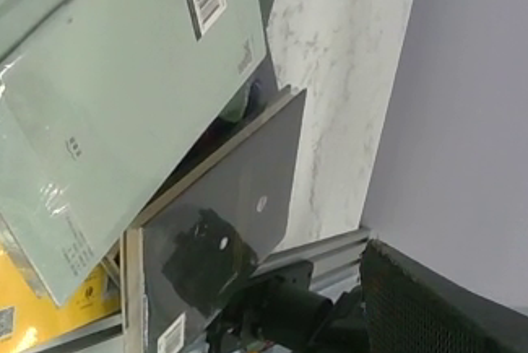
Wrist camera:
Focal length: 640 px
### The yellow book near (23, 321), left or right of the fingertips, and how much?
left 8.6 cm

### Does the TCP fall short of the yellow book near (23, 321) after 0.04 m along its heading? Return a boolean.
true

